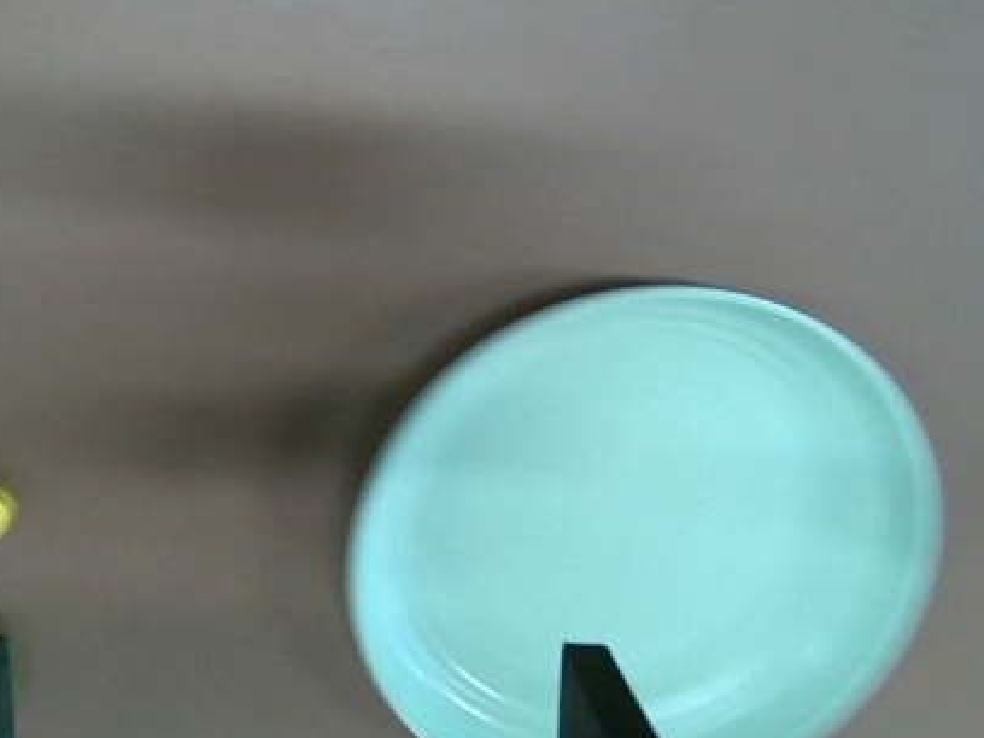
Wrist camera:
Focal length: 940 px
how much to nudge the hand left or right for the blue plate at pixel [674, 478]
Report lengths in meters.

Right: 0.123 meters.

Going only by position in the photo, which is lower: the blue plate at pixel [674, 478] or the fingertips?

The fingertips.

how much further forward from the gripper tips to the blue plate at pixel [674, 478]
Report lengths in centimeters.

15.9 centimeters.

